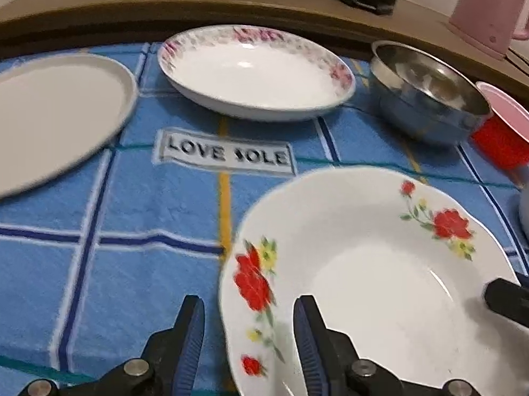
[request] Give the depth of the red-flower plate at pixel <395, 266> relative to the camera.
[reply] Close to 17.3 centimetres.
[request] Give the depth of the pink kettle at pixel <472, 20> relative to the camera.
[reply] Close to 42.8 centimetres.
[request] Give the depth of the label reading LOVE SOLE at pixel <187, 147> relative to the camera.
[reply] Close to 21.8 centimetres.
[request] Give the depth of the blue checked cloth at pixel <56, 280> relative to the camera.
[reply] Close to 14.6 centimetres.
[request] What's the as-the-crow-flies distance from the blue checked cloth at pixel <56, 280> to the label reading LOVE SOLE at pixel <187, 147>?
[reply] It comes to 12.2 centimetres.
